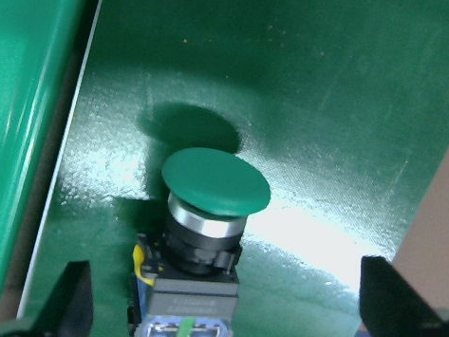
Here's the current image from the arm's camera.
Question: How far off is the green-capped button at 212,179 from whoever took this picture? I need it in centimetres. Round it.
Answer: roughly 15 cm

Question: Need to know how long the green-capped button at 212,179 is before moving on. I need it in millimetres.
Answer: roughly 38 mm

